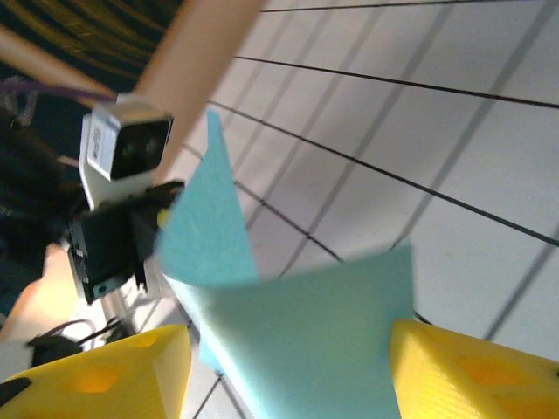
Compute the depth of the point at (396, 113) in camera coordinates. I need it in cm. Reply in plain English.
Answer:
The distance from the camera to the point at (396, 113) is 37.2 cm.
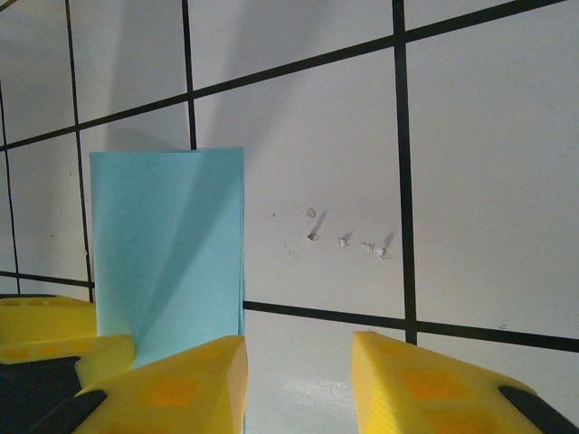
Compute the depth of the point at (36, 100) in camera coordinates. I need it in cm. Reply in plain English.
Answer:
The distance from the camera to the point at (36, 100) is 24.6 cm.
